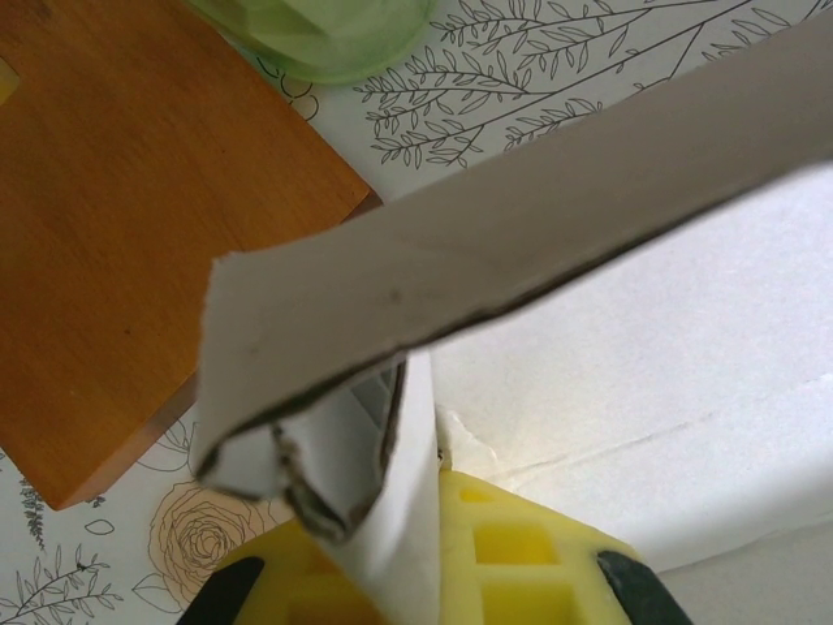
So in this frame, is the wooden board at (154, 159) off to the right or the left of the gripper?

left

Is the wooden board at (154, 159) to the right of the green cup at (319, 39) or to the left of it, in the image?

left

With the wooden board at (154, 159) as the reference, is the green cup at (319, 39) down or up on screen?

up

